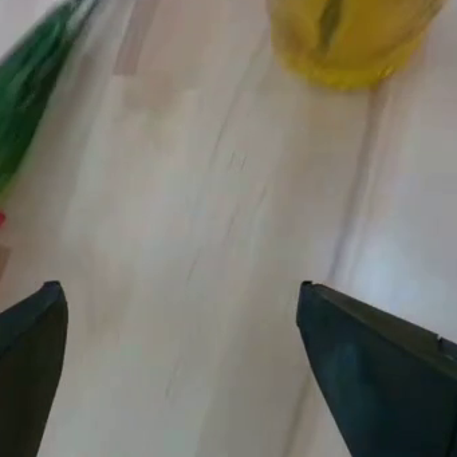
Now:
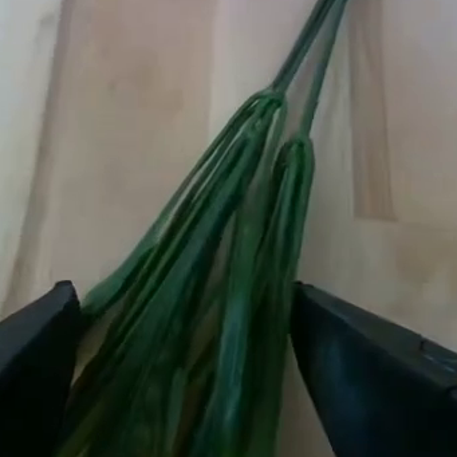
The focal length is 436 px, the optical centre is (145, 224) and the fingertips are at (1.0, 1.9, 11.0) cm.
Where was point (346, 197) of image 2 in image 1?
[110, 62]
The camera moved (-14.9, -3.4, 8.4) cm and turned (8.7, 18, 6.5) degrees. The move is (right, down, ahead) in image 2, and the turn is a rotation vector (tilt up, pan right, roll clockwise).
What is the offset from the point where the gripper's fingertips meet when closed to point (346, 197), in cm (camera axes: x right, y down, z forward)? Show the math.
In image 1: (110, 62)
Lens distortion: small
With the camera's turn undone = (110, 62) rotated by (-8.7, -18, -6.5) degrees = (-47, 137)
Disparity in x = -47 - 346 = -393 px
Pixels from centre = -47 - 145 = -192 px
Depth = (focal length · move right - pixels from centre · move ahead) / disparity = (436 · (-14.9) - (-192) · 8.4) / (-393) = (-6496.4 - (-1612.8)) / (-393) = -4883.6 / (-393) = 12.4 cm
Right of the camera = (x - centre x) · depth / focal length = (346 - 145) · 12.4 / 436 = 5.7 cm
Down from the camera = (y - centre y) · depth / focal length = (197 - 224) · 12.4 / 436 = -0.8 cm
From the fingertips = (right, down, depth) - fingertips = (5.7, -0.8, 12.4) - (1.0, 1.9, 11.0) = (4.7, -2.7, 1.4) cm
Between the fingers? no
